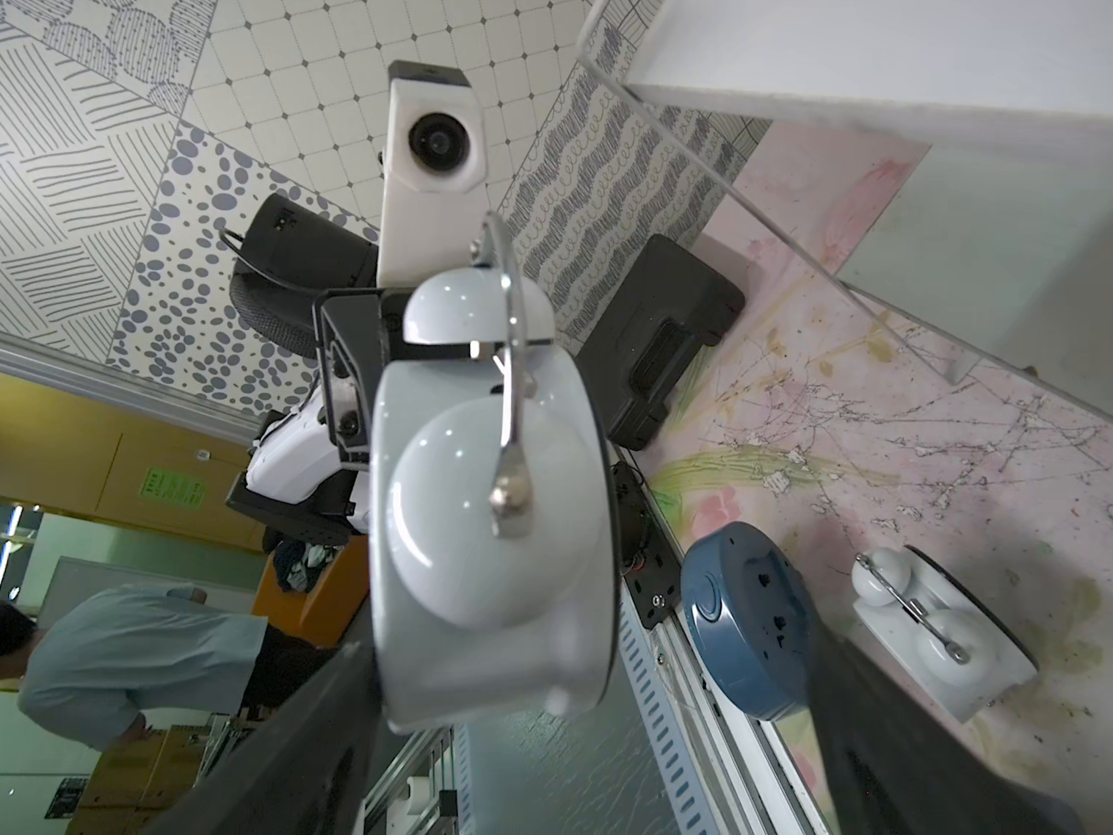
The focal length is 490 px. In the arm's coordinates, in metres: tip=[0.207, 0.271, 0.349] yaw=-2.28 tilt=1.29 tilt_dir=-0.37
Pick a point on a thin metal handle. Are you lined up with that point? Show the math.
Thin metal handle: pixel (519, 478)
Where the gripper would land if lowered vertically: (1071, 760)
Error right in the picture ≈ 0.016 m, after correcting for the viewing angle (in raw pixels, the point is left of the landing spot)
Error up in the picture ≈ 0.021 m
Picture right, in the arm's axes = (cos(yaw), sin(yaw)) = (cos(-2.28), sin(-2.28)) = (-0.651, -0.759)
Picture up, in the arm's axes = (-sin(yaw), cos(yaw)) = (0.759, -0.651)
Move = error right × picture right + error up × picture up = 0.016 × (-0.651, -0.759) + 0.021 × (0.759, -0.651) = (0.006, -0.026) m
New position = tip + move = (0.207, 0.271) + (0.006, -0.026) = (0.213, 0.245) m
Length of the move = √(0.006² + (-0.026)²) = 0.027 m
Lined up (within 0.02 m)? 0.027 ≥ 0.02, so no
